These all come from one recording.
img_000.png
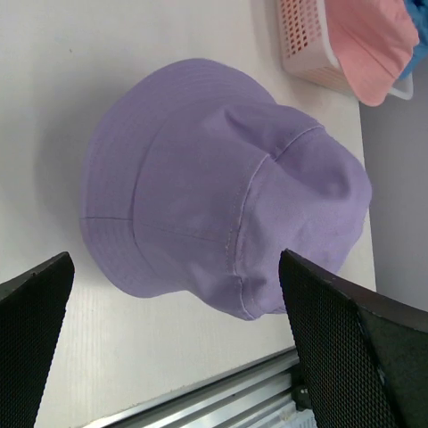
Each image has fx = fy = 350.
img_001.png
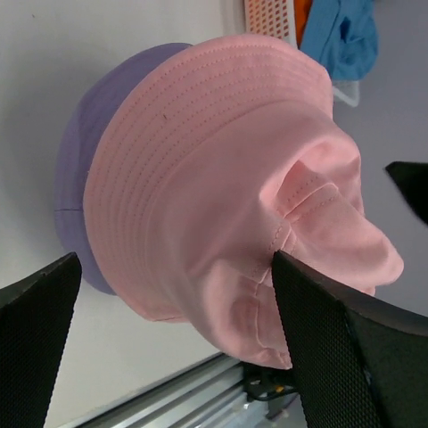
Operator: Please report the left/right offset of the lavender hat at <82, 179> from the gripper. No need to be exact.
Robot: 6 cm left.
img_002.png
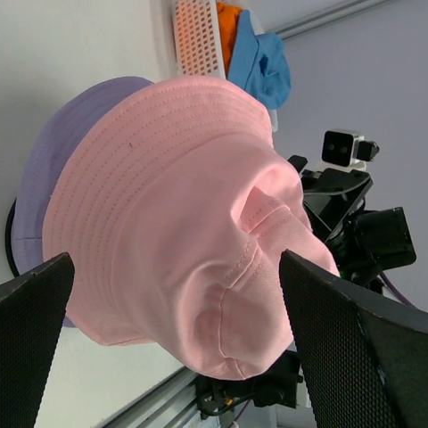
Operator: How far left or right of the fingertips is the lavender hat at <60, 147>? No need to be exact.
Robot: 7 cm left.
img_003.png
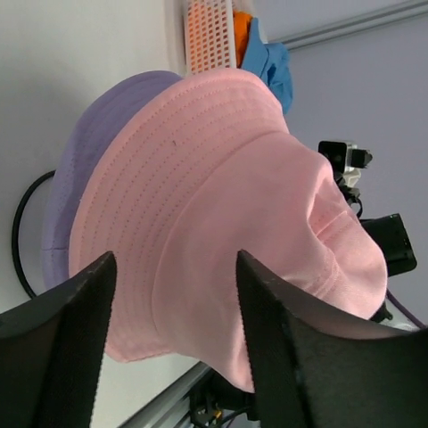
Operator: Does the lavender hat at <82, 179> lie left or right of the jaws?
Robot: Left.
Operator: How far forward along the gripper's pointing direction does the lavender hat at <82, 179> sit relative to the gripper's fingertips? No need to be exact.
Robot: 6 cm.
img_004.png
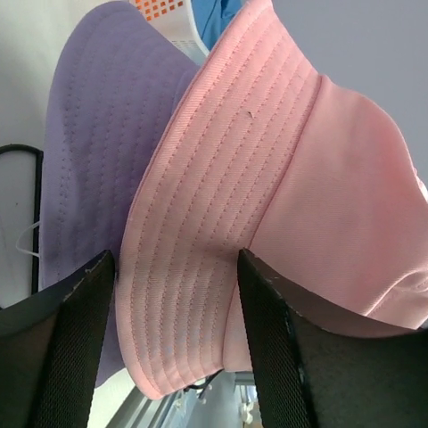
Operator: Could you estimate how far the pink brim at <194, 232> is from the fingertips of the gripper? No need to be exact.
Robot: 2 cm.
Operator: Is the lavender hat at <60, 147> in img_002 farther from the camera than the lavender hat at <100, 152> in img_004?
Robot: Yep.
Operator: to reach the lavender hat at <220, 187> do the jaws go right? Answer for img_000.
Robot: Yep.
